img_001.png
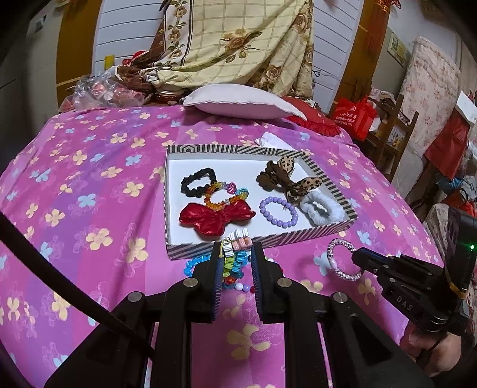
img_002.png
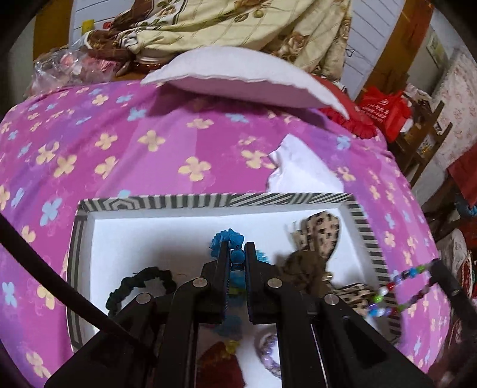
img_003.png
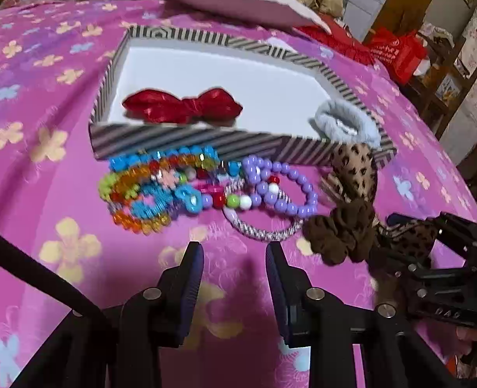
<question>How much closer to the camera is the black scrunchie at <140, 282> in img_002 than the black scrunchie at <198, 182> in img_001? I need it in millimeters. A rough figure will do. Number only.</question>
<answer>197</answer>
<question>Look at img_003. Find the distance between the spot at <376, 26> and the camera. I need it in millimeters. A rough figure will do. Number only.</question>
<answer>979</answer>
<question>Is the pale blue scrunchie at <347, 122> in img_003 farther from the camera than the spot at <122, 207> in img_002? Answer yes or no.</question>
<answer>yes</answer>
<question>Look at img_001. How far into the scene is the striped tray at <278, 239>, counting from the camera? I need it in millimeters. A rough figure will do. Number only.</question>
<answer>240</answer>
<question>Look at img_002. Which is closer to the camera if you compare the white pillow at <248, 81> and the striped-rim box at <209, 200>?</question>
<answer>striped-rim box</answer>
